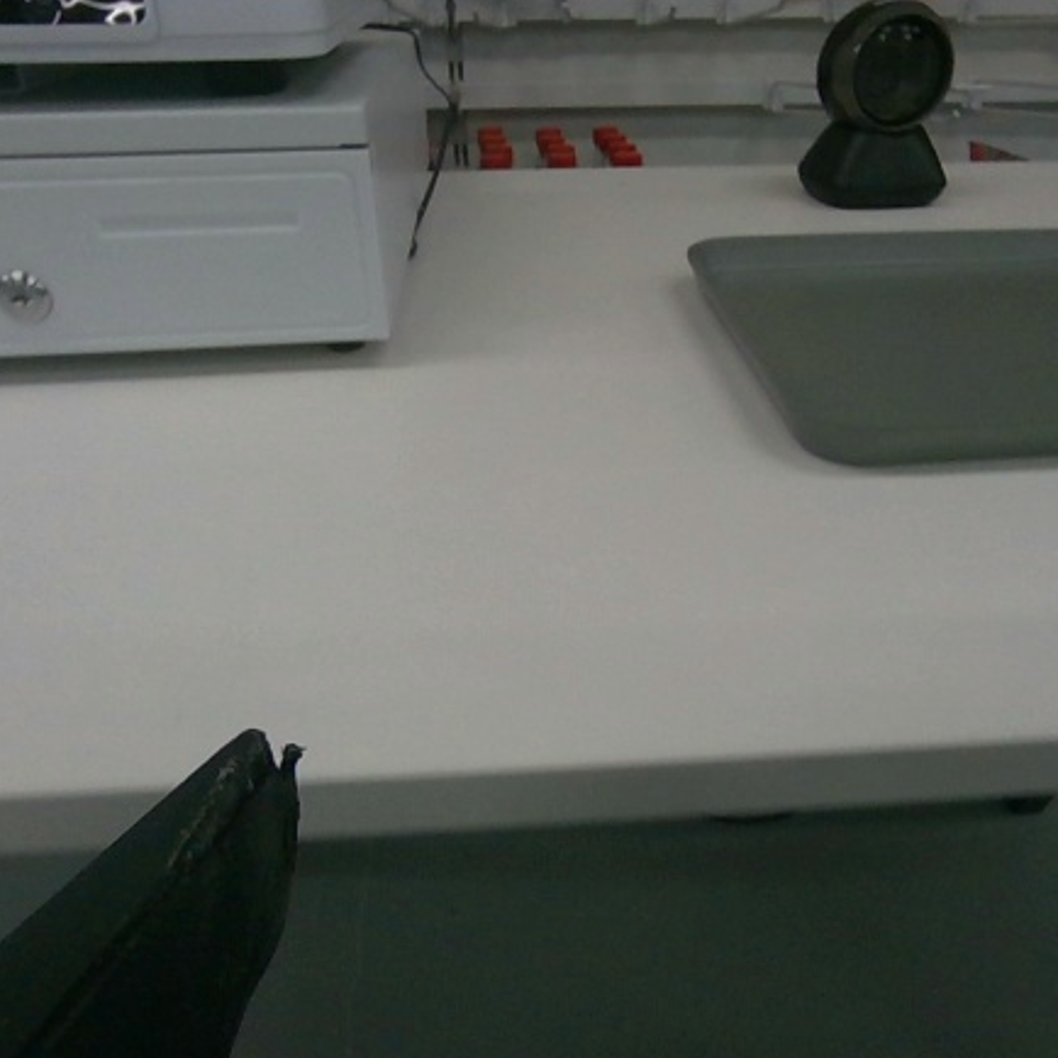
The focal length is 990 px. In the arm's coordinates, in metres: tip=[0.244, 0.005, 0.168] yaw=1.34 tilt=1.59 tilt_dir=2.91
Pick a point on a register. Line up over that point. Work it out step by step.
Register: pixel (84, 220)
Going straight down, the gripper lands: below the image
Offset right in the image ~ -0.218 m
Offset up in the image ~ 0.347 m
Image right, in the arm's axes = (cos(yaw), sin(yaw)) = (cos(1.34), sin(1.34)) = (0.229, 0.973)
Image up, in the arm's axes = (-sin(yaw), cos(yaw)) = (-0.973, 0.229)
Move = offset right * image right + offset up * image up = -0.218 * (0.229, 0.973) + 0.347 * (-0.973, 0.229) = (-0.388, -0.133) m
Target = tip + move = (0.244, 0.005) + (-0.388, -0.133) = (-0.144, -0.128) m
Length of the move = sqrt((-0.388)**2 + (-0.133)**2) = 0.410 m
Lined up already (within 0.02 m)? 0.410 >= 0.02, so no
